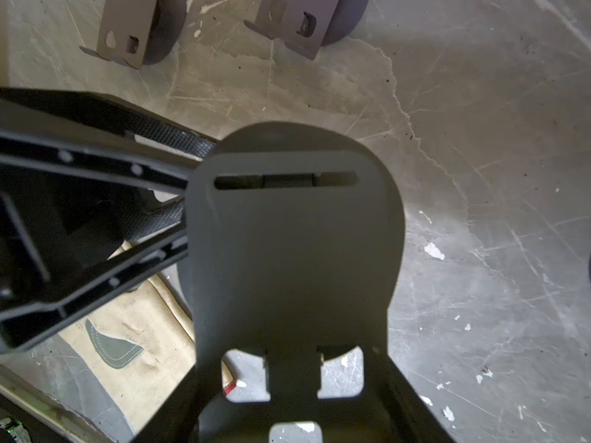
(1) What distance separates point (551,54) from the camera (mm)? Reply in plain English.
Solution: The camera is separated from point (551,54) by 174mm.
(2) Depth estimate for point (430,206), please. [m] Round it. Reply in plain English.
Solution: The range from the camera to point (430,206) is 0.19m.
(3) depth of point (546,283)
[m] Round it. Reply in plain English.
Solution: Point (546,283) has a depth from the camera of 0.18m.
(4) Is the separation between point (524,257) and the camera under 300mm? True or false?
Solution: True
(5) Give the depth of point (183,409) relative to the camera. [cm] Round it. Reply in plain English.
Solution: Point (183,409) has a depth from the camera of 6cm.
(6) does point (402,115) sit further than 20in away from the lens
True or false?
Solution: False
